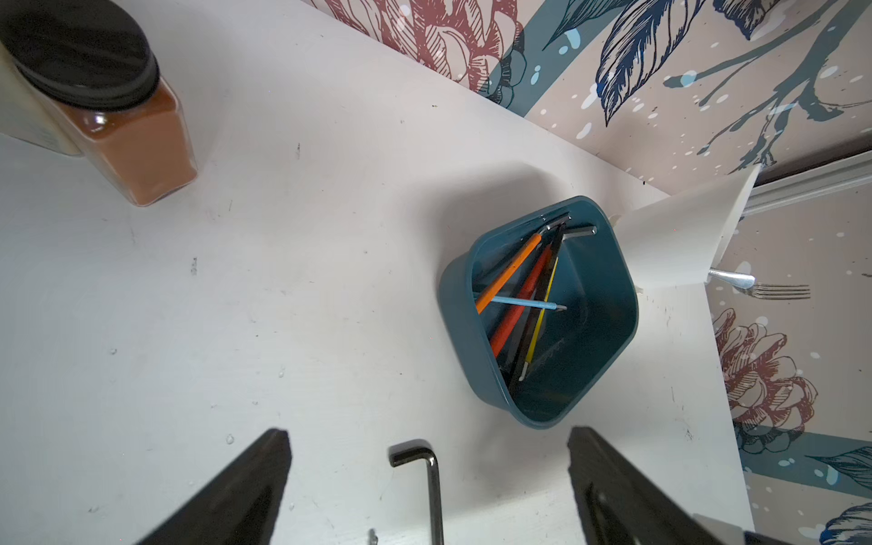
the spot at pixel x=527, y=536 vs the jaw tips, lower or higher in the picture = lower
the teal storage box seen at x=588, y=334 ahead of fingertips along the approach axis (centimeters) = 24.3
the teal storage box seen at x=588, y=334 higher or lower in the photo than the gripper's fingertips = higher
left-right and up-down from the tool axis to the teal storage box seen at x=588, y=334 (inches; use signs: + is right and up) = [+7.8, -6.1]
